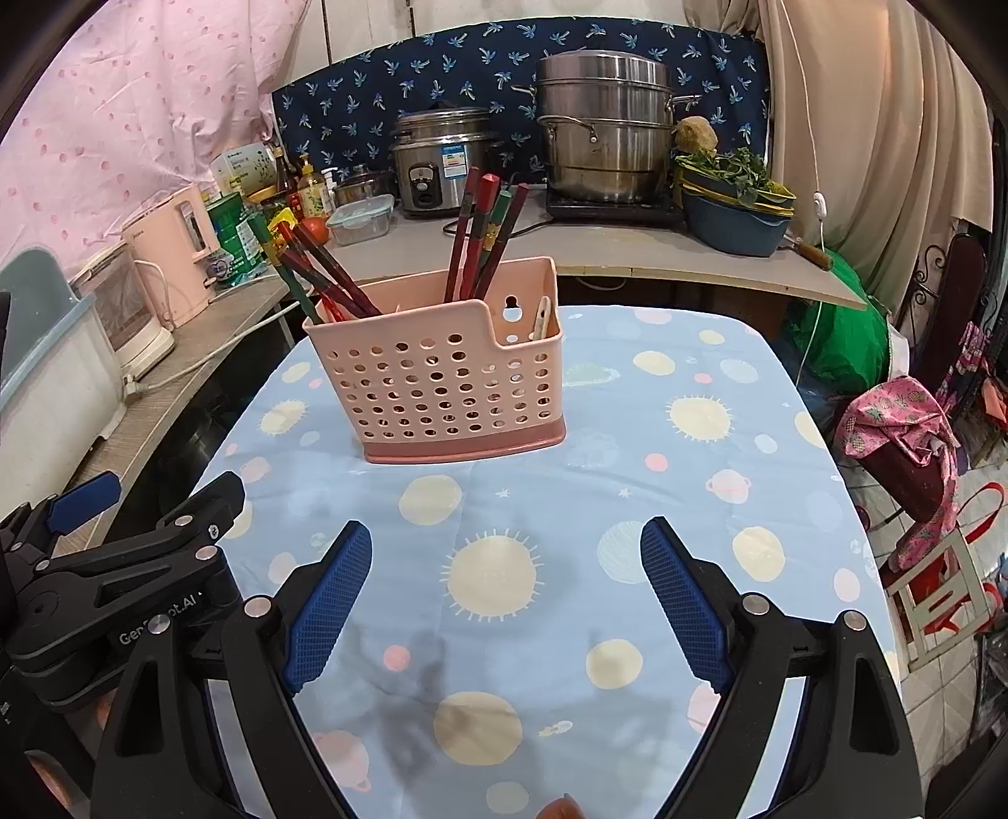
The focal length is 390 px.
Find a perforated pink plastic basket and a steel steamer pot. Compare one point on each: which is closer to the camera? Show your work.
Perforated pink plastic basket: at (432, 382), depth: about 28.1 cm
Steel steamer pot: at (607, 120), depth: about 52.0 cm
Depths: 28.1 < 52.0
Answer: perforated pink plastic basket
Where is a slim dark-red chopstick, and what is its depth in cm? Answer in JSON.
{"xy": [488, 183], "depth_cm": 16.1}
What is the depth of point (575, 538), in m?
0.268
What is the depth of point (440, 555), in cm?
27.1
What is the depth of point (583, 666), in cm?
20.3
